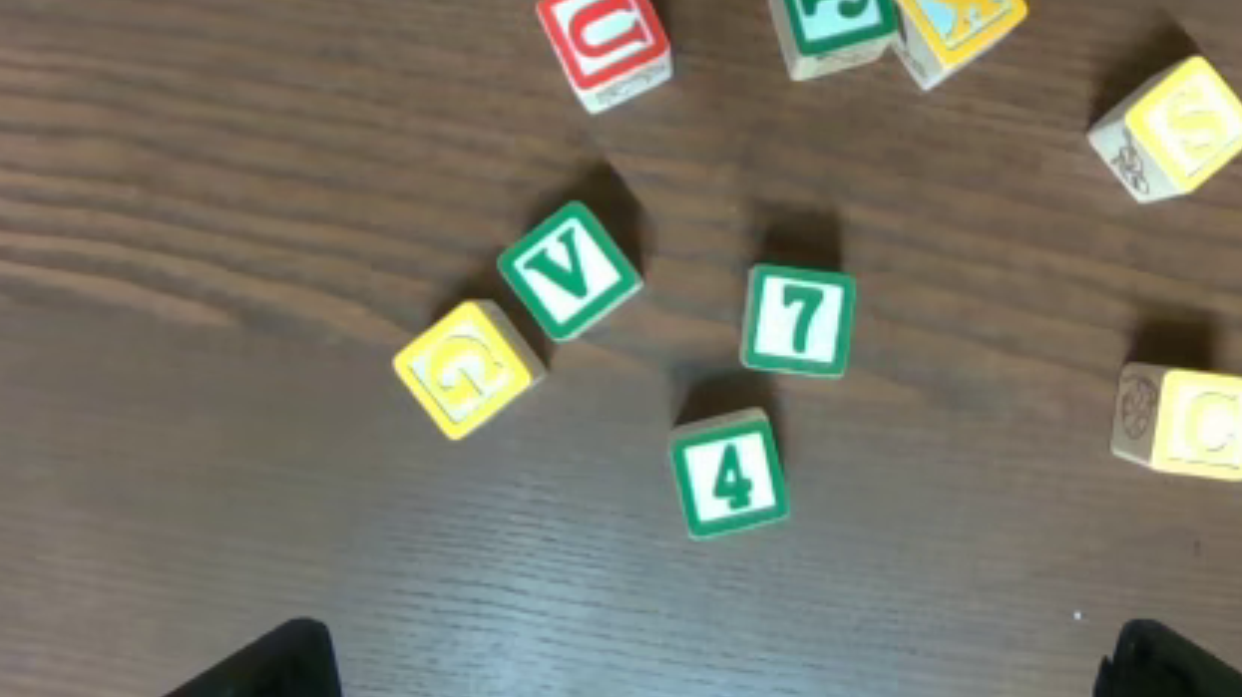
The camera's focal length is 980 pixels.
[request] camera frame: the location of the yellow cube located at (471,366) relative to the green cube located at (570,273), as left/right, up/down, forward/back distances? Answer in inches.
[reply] left: 1 / down: 1 / forward: 0
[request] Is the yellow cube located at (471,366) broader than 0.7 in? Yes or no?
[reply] yes
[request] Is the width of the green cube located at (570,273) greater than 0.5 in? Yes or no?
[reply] yes
